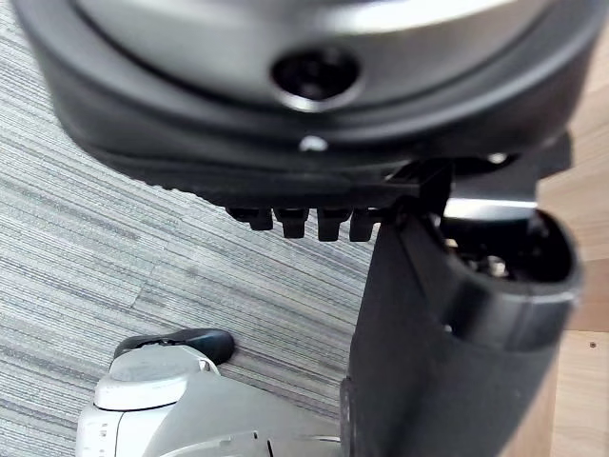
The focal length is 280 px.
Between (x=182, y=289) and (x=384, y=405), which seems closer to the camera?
(x=384, y=405)

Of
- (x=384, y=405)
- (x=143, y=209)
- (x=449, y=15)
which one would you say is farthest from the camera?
(x=143, y=209)

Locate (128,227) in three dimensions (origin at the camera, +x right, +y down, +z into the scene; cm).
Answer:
(-32.7, -3.2, 49.5)

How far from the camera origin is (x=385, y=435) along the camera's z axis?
0.202 feet

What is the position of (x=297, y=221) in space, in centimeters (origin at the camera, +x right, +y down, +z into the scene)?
(-0.8, -1.1, 12.7)

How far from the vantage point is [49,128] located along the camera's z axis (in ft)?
1.543

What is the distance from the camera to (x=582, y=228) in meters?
0.389

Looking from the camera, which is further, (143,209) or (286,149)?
(143,209)

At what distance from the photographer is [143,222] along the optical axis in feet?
1.650

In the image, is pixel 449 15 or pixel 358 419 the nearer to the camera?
pixel 449 15

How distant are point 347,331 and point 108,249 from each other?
474 mm

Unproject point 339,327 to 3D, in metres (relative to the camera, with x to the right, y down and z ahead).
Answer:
(0.049, 0.175, 0.601)

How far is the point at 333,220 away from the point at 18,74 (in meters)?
0.672

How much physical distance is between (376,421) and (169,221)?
53.8 cm

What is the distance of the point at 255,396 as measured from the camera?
0.663 ft

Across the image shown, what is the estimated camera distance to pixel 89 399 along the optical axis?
1.497 feet

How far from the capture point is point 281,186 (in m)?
0.062

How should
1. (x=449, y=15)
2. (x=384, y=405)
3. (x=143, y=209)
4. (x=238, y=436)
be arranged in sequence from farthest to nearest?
1. (x=143, y=209)
2. (x=238, y=436)
3. (x=384, y=405)
4. (x=449, y=15)

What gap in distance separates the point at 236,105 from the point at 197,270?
52.6 centimetres

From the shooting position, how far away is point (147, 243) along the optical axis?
502 millimetres

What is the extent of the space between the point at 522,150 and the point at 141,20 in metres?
0.063

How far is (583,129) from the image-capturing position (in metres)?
0.276
